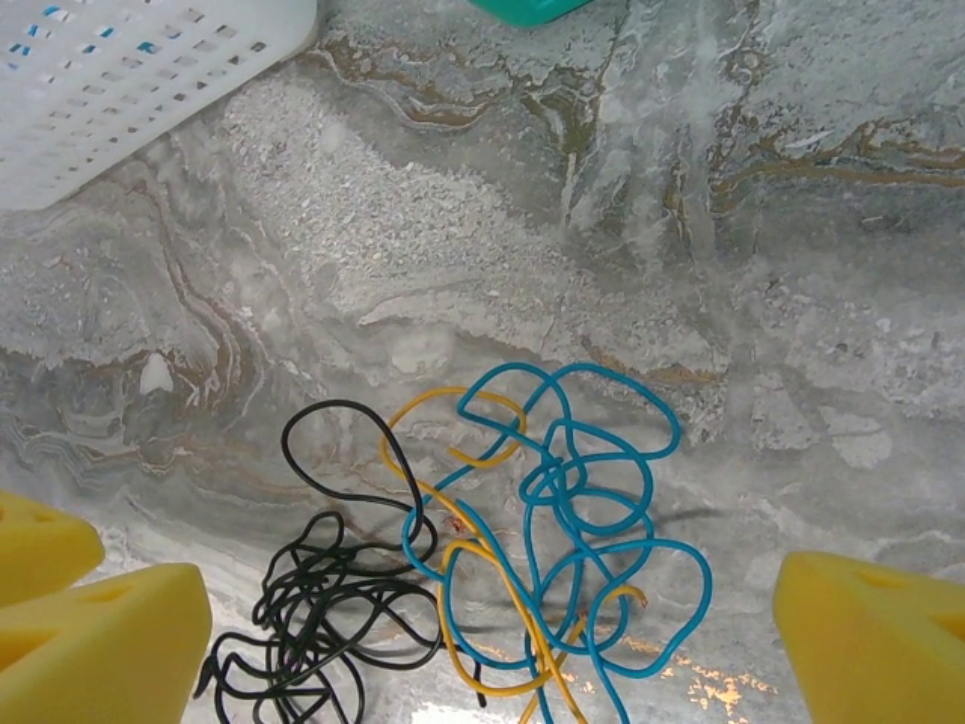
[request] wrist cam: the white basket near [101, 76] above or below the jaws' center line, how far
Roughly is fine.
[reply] 76 mm up
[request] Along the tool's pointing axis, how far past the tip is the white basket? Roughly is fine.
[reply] 152 mm
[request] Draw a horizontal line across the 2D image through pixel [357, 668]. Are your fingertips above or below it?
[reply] above
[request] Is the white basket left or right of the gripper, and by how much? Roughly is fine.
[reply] 130 mm to the left
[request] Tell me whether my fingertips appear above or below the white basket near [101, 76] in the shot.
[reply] below
